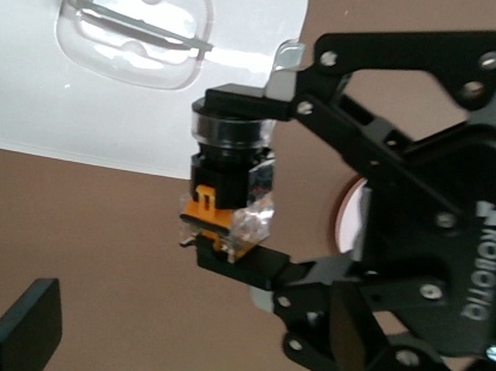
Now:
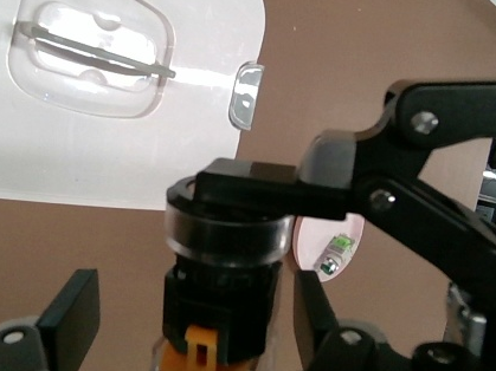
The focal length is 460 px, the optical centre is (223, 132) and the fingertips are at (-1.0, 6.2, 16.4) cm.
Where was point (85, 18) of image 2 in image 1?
out of view
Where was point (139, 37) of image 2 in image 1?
[179, 11]
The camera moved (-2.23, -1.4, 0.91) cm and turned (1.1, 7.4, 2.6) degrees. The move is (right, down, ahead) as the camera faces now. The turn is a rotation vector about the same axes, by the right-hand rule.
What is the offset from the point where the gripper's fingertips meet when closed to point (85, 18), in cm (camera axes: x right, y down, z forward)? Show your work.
Same point in image 1: out of view, so can't triangulate
Depth: about 33.3 cm
Right of the camera = (x - centre x) * depth / focal length = (85 - 223) * 33.3 / 460 = -10.0 cm
Down from the camera = (y - centre y) * depth / focal length = (18 - 132) * 33.3 / 460 = -8.3 cm
From the fingertips = (right, down, depth) - fingertips = (-10.0, -8.3, 33.3) - (-1.0, 6.2, 16.4) = (-9.0, -14.5, 16.9) cm
Between the fingers? no
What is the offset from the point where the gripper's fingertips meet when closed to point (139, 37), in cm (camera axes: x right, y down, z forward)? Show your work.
Same point in image 1: (179, 11)
Lens distortion: small
Corrected for the turn = (179, 11) rotated by (-1.1, -7.4, -2.6) degrees = (113, 21)
Disparity in x = 113 - 139 = -26 px
Pixels from centre = 113 - 223 = -110 px
Depth = (focal length * move right - pixels from centre * move ahead) / disparity = (460 * (-2.23) - (-110) * 0.91) / (-26) = (-1025.8 - (-100.1)) / (-26) = -925.7 / (-26) = 35.6 cm
Right of the camera = (x - centre x) * depth / focal length = (139 - 223) * 35.6 / 460 = -6.5 cm
Down from the camera = (y - centre y) * depth / focal length = (37 - 132) * 35.6 / 460 = -7.4 cm
From the fingertips = (right, down, depth) - fingertips = (-6.5, -7.4, 35.6) - (-1.0, 6.2, 16.4) = (-5.5, -13.6, 19.2) cm
Between the fingers? no
